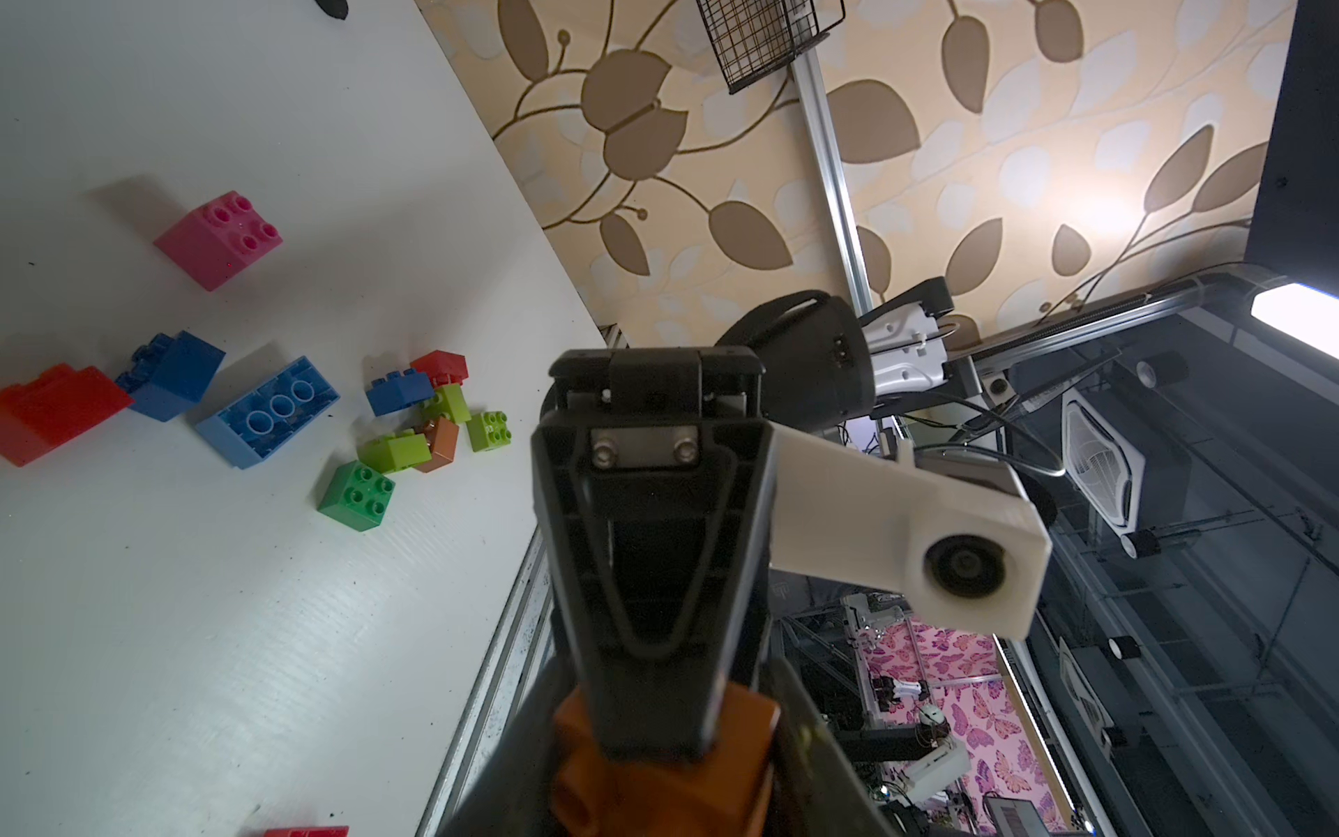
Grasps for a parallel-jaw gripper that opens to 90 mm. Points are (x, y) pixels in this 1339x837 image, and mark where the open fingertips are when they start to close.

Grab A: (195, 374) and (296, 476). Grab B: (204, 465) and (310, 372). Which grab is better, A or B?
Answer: B

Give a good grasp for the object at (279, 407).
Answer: [[226, 377], [300, 451]]

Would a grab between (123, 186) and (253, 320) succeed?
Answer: Yes

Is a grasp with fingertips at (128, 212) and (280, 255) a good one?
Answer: Yes

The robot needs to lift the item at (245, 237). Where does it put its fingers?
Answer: [[165, 202], [259, 285]]

